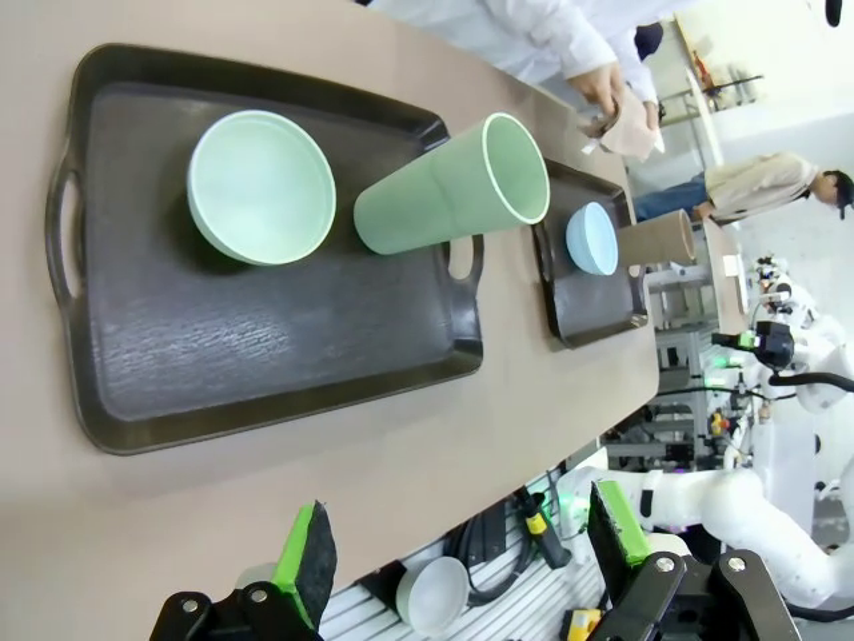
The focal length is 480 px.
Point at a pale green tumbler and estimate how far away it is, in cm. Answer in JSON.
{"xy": [447, 203], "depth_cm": 35.1}
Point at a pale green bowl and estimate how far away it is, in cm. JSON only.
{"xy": [263, 184], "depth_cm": 35.8}
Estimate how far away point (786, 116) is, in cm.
283.1
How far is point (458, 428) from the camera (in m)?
0.512
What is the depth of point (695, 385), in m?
2.163
